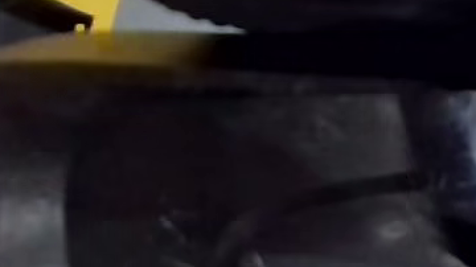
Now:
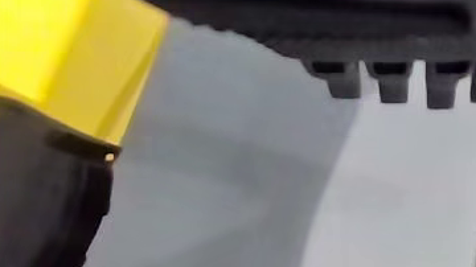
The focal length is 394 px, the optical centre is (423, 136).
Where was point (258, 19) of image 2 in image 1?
on the gripper
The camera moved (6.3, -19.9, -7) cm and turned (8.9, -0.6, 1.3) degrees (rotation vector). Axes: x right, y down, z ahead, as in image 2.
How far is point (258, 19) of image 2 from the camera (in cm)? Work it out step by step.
Match in image 1: it moves with the camera, so can't triangulate
Depth by eye ≈ 5.9 cm
